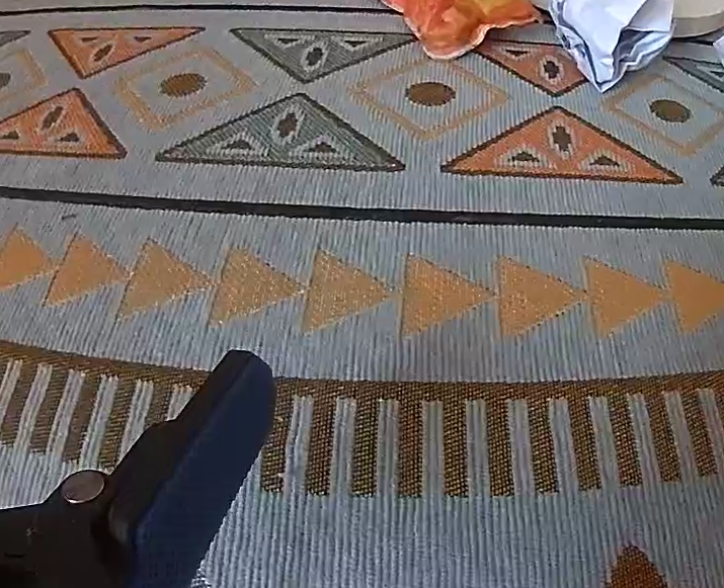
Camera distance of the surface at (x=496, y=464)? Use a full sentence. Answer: From the look of it, the surface at (x=496, y=464) is 14.3 centimetres from the camera.
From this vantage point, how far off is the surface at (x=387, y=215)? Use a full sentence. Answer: From where the picture was taken, the surface at (x=387, y=215) is about 19.1 centimetres away.
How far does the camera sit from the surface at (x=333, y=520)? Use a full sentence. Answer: The distance between the lens and the surface at (x=333, y=520) is 13.6 centimetres.
